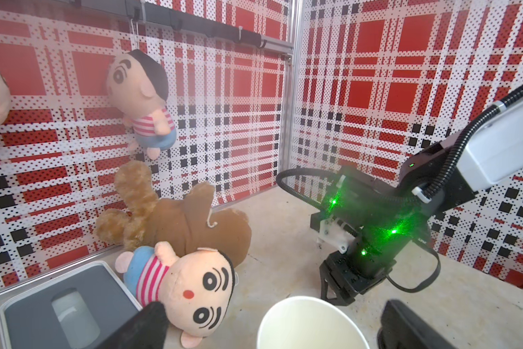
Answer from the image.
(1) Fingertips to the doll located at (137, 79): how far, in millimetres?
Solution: 440 millimetres
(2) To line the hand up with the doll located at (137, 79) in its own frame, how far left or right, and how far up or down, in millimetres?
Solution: left: 235 millimetres, up: 59 millimetres
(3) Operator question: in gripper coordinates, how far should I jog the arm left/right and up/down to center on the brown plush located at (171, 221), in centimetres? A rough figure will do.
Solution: left: 18 centimetres, down: 16 centimetres
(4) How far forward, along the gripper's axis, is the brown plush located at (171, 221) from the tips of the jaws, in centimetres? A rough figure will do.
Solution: 28 centimetres
